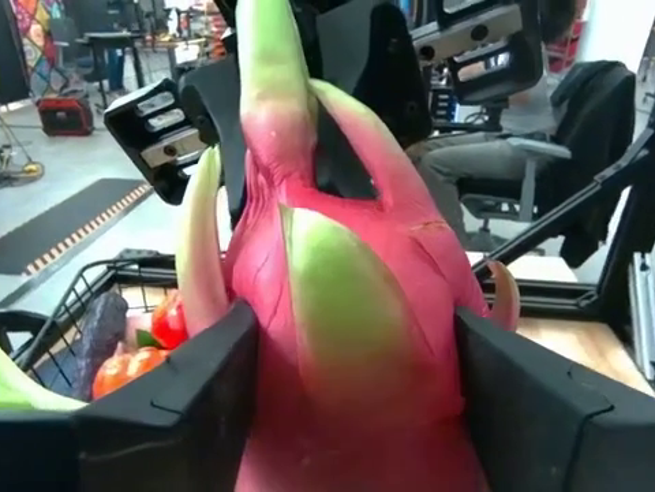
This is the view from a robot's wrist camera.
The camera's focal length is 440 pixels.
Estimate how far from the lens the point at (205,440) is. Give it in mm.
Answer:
About 66 millimeters.
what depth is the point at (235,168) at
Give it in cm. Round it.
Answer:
The depth is 11 centimeters.
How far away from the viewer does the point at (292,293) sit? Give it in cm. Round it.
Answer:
The point at (292,293) sits about 9 centimeters away.
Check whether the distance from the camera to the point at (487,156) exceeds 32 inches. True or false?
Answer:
True
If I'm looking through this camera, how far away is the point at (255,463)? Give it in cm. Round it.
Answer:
9 centimeters or so.
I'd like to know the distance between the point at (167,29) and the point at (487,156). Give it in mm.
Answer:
Around 4613 millimeters, point to point.
